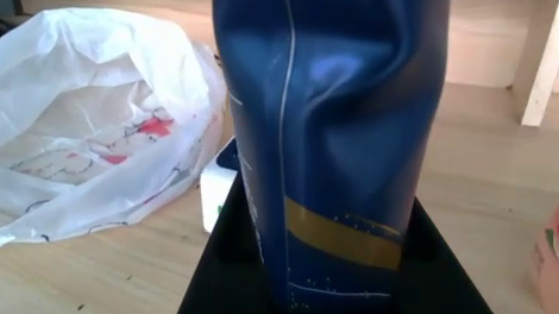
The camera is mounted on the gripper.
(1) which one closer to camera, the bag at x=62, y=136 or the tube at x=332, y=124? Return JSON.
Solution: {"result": "tube"}
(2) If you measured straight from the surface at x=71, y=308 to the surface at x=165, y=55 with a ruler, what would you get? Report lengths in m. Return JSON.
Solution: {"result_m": 0.304}
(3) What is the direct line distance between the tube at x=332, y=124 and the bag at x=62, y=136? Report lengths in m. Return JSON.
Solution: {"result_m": 0.491}
